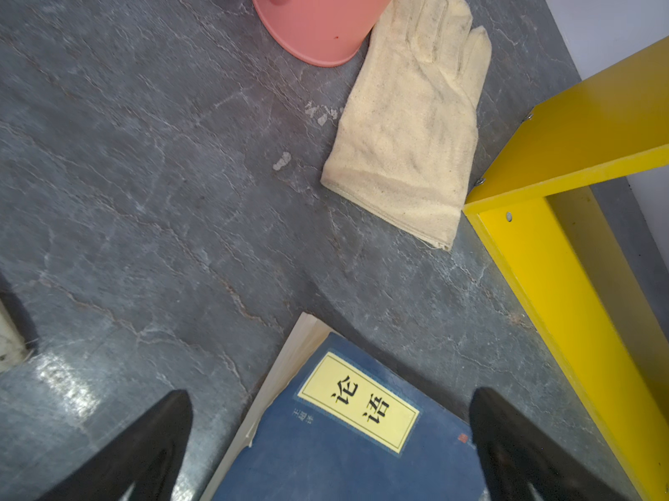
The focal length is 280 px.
In the photo, compared with the cream glove seen at (399, 162), is the book seen at (343, 433) down or up? down
From the camera's view, does the book seen at (343, 433) sit left or right of the gripper? right
Quick question: if the gripper goes left, does it move away from the cream glove seen at (399, 162)? True or false? true
